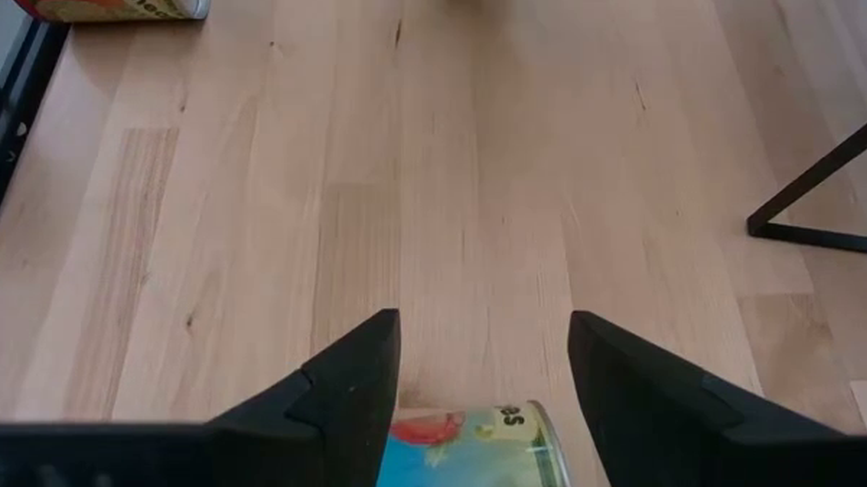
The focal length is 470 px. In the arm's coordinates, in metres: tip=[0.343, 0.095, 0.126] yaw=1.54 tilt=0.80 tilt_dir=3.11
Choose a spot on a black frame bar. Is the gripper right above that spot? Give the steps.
Black frame bar: at (805, 183)
Spot straight below the gripper: (463, 409)
Offset right in the picture ~ 0.172 m
Offset up in the picture ~ 0.103 m
Picture right, in the arm's axes = (cos(yaw), sin(yaw)) = (cos(1.54), sin(1.54)) = (0.031, 1.000)
Picture up, in the arm's axes = (-sin(yaw), cos(yaw)) = (-1.000, 0.031)
Move = offset right * picture right + offset up * picture up = 0.172 * (0.031, 1.000) + 0.103 * (-1.000, 0.031) = (-0.098, 0.175) m
Target = tip + move = (0.343, 0.095) + (-0.098, 0.175) = (0.245, 0.270) m
Distance to move = sqrt((-0.098)**2 + 0.175**2) = 0.201 m
Lined up (within 0.02 m)? 0.201 >= 0.02, so no
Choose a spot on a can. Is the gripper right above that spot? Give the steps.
Can: at (471, 463)
Spot straight below the gripper: (463, 409)
Offset right in the picture ~ 0.000 m
Offset up in the picture ~ -0.026 m
Picture right, in the arm's axes = (cos(yaw), sin(yaw)) = (cos(1.54), sin(1.54)) = (0.031, 1.000)
Picture up, in the arm's axes = (-sin(yaw), cos(yaw)) = (-1.000, 0.031)
Move = offset right * picture right + offset up * picture up = 0.000 * (0.031, 1.000) + (-0.026) * (-1.000, 0.031) = (0.026, -0.001) m
Target = tip + move = (0.343, 0.095) + (0.026, -0.001) = (0.369, 0.094) m
Distance to move = sqrt(0.026**2 + (-0.001)**2) = 0.026 m
Lined up (within 0.02 m)? 0.026 >= 0.02, so no
